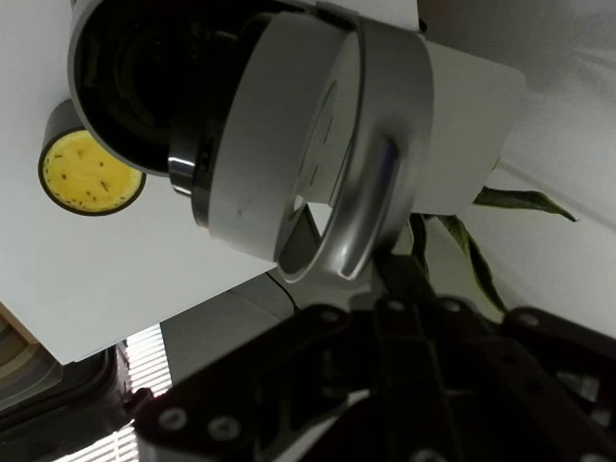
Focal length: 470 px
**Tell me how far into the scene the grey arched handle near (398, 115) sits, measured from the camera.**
Approx. 15.4 cm

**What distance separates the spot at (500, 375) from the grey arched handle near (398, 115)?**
Approx. 9.2 cm

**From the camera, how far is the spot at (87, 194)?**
Approx. 44.9 cm

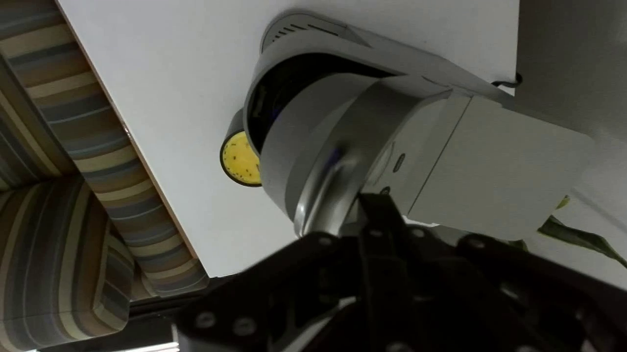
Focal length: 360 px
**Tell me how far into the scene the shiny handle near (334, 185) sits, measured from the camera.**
Approx. 17.6 cm

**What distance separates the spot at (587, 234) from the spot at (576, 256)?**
Approx. 62.6 cm

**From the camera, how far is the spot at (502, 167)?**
Approx. 29.7 cm

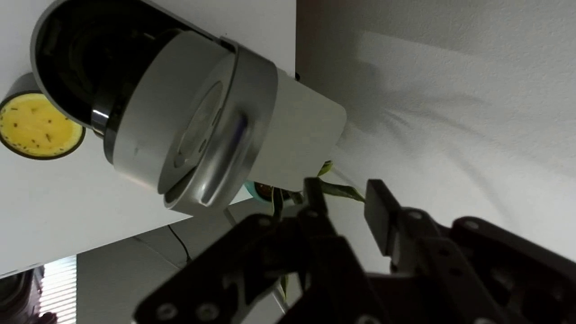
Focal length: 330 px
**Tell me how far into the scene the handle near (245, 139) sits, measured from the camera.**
Approx. 16.7 cm

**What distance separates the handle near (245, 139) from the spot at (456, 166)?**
Approx. 59.4 cm

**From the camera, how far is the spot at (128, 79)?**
Approx. 16.7 cm

